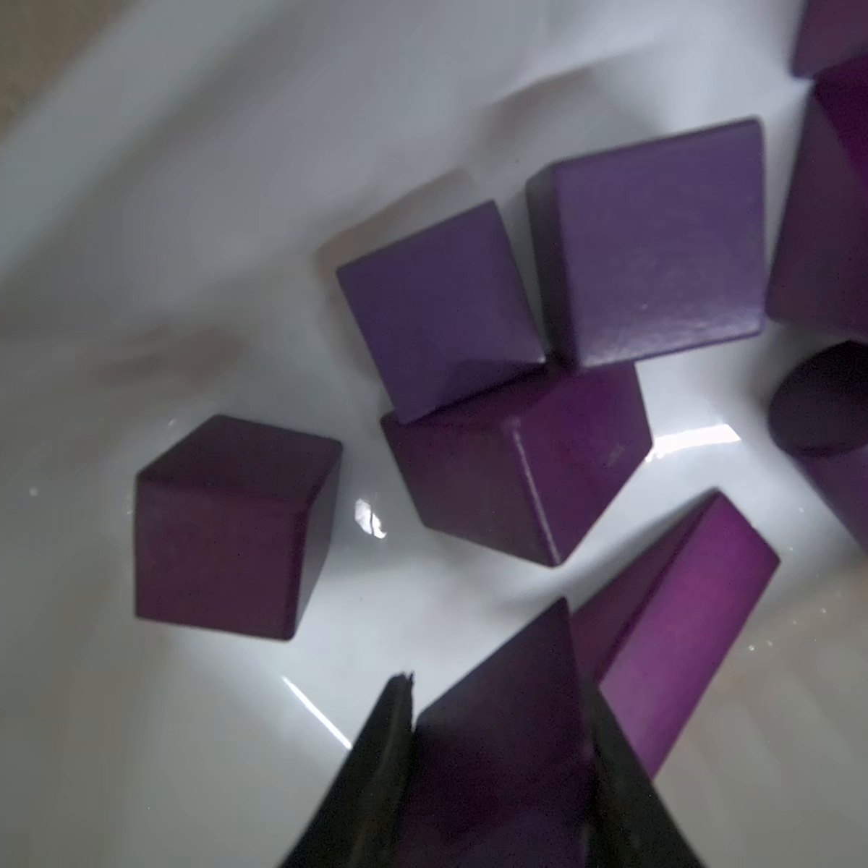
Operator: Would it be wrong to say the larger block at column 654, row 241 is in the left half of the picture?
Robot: yes
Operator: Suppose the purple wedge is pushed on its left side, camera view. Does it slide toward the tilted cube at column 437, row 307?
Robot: no
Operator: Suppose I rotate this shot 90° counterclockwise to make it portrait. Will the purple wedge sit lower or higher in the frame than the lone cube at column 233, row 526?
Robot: higher
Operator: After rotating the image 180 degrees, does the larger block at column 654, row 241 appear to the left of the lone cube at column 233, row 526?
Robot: yes
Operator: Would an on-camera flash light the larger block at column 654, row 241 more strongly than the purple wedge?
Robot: yes
